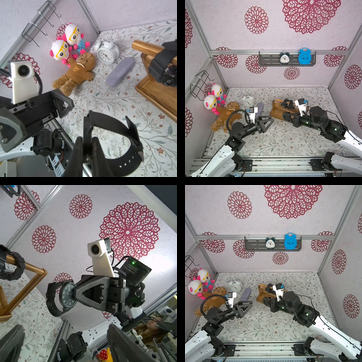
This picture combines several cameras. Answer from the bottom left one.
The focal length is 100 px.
Q: Work out how much farther the point at x=118, y=297 lies from the camera than the watch at x=67, y=295 does. In centimetres, please.
A: 5.5 cm.
Q: What's the depth of the point at x=109, y=267 in this frame (centimetres)?
A: 23.7 cm.
Q: How much distance separates the camera from the point at x=122, y=208 (centimetres)?
A: 76.3 cm.
